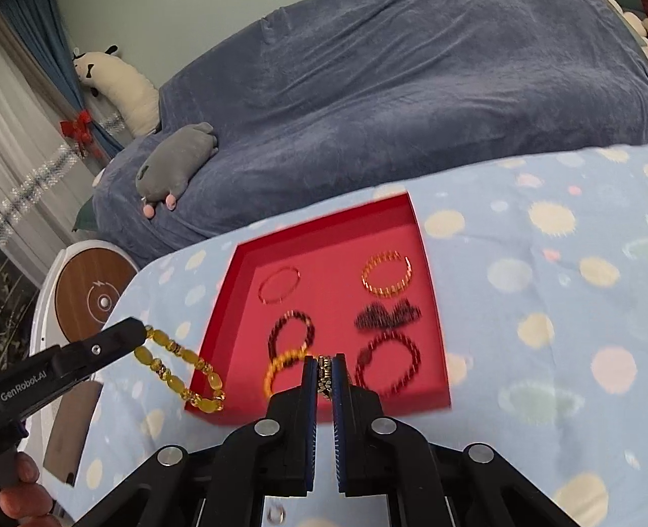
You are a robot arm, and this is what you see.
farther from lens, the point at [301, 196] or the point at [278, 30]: point at [278, 30]
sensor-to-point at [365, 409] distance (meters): 0.09
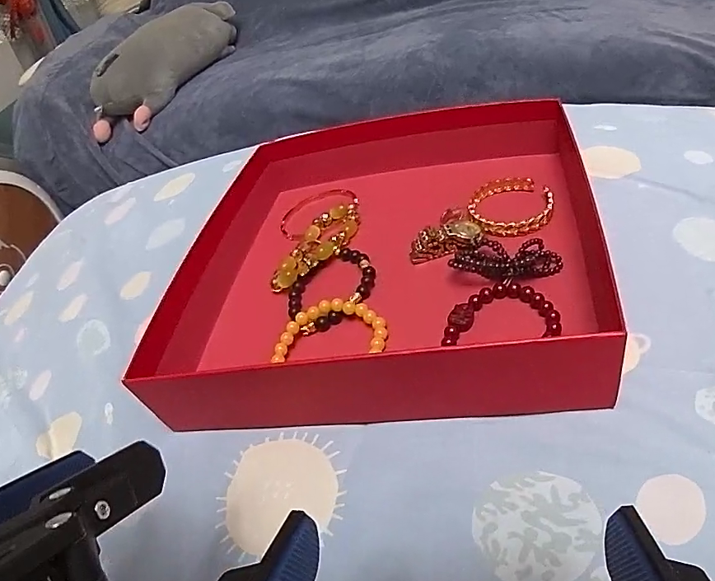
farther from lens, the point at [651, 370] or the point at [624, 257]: point at [624, 257]
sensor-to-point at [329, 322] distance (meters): 0.29
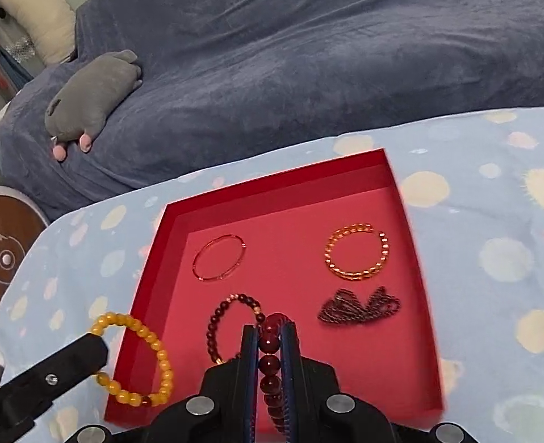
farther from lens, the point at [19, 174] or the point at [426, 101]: point at [19, 174]
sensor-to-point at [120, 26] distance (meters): 1.25
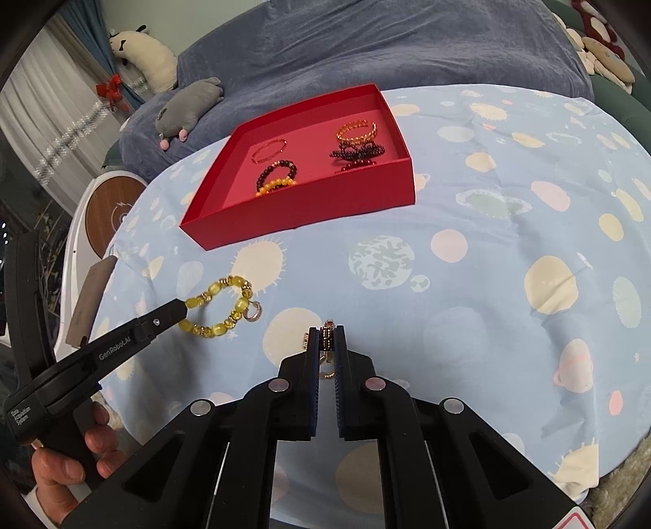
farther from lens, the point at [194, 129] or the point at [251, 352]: point at [194, 129]
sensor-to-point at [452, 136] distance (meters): 0.25
